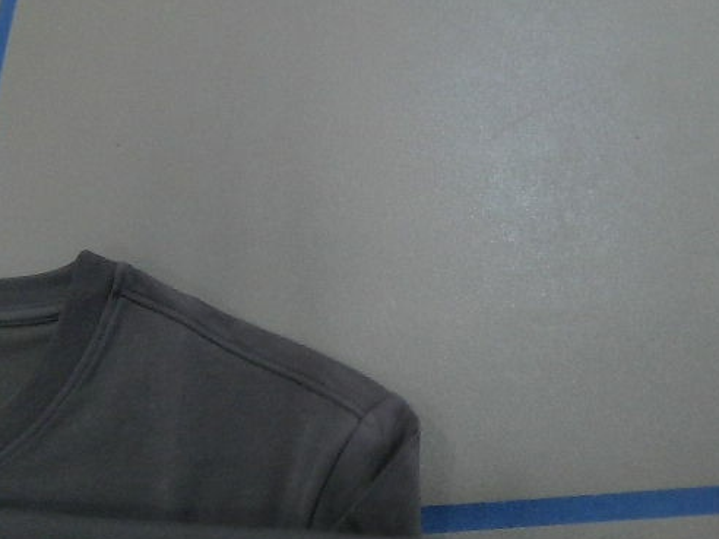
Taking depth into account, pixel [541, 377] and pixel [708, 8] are 217 mm apart.
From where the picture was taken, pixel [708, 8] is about 342 mm away.
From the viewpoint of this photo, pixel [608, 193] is 304 mm away.
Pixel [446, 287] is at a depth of 293 mm.
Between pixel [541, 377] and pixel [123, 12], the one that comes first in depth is pixel [541, 377].
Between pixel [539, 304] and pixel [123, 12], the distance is 275 mm.
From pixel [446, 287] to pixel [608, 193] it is 87 mm.
